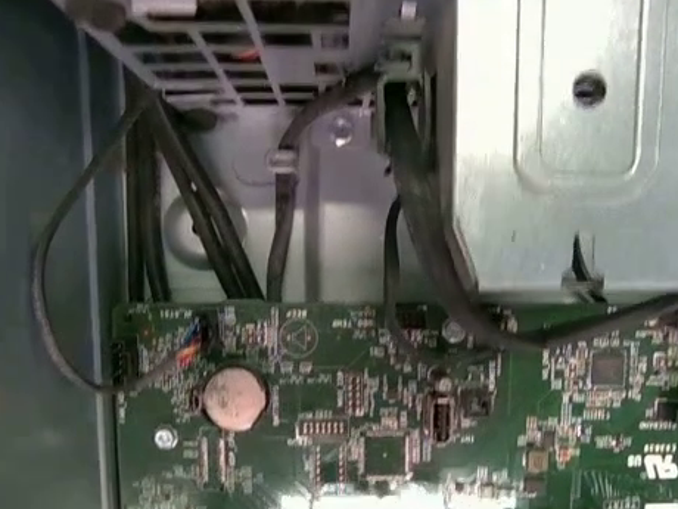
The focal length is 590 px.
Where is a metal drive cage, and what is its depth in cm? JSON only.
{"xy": [581, 112], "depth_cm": 10.4}
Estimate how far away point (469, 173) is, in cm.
10.5
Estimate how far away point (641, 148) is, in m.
0.10
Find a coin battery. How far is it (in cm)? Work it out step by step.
Position in the image: (235, 396)
Opposite edges: (212, 376), (257, 421)
Apparent size = sqrt((257 - 212)^2 + (421 - 376)^2) = 64 px
Physical size ≈ 2.0 cm
Distance = focal length * physical size / apparent size = 590 * 2.0 / 64 = 18.4 cm
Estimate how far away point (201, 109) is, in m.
0.19
